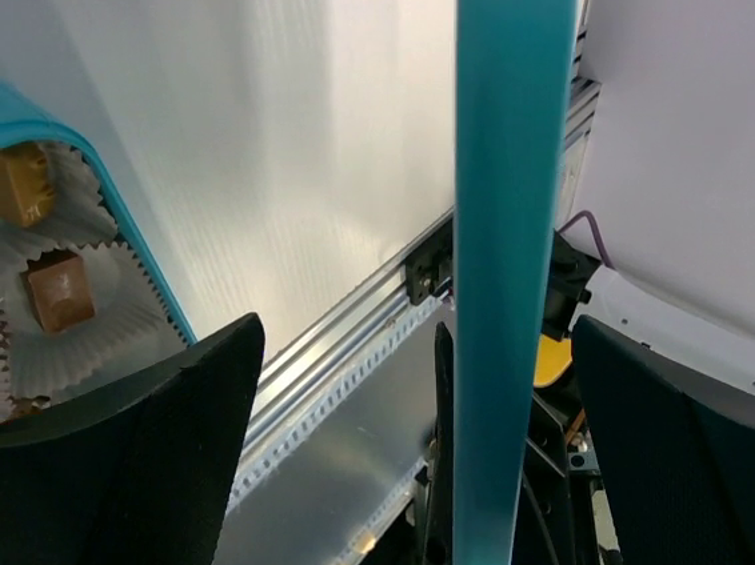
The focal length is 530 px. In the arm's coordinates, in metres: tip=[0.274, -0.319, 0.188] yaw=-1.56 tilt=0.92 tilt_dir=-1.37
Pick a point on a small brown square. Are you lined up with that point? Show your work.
Small brown square: at (55, 280)
Spot straight below the gripper: (105, 139)
Gap right in the picture ≈ -0.046 m
Gap up in the picture ≈ -0.042 m
Picture right, in the arm's axes = (cos(yaw), sin(yaw)) = (cos(-1.56), sin(-1.56)) = (0.011, -1.000)
Picture up, in the arm's axes = (-sin(yaw), cos(yaw)) = (1.000, 0.011)
Move = gap right × picture right + gap up × picture up = -0.046 × (0.011, -1.000) + (-0.042) × (1.000, 0.011) = (-0.043, 0.046) m
Target = tip + move = (0.274, -0.319) + (-0.043, 0.046) = (0.231, -0.273) m
Distance to move = √((-0.043)² + 0.046²) = 0.063 m
Lined up (within 0.02 m)? 0.063 ≥ 0.02, so no
